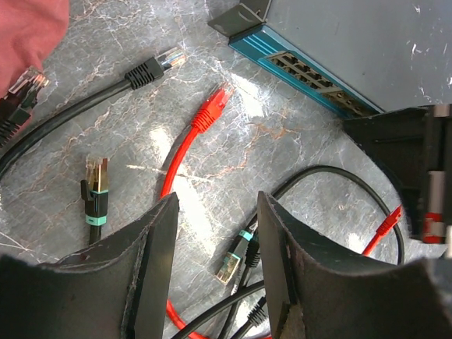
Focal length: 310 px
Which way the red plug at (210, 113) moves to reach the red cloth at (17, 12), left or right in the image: left.
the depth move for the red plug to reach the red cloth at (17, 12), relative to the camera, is closer
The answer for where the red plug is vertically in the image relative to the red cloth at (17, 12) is down.
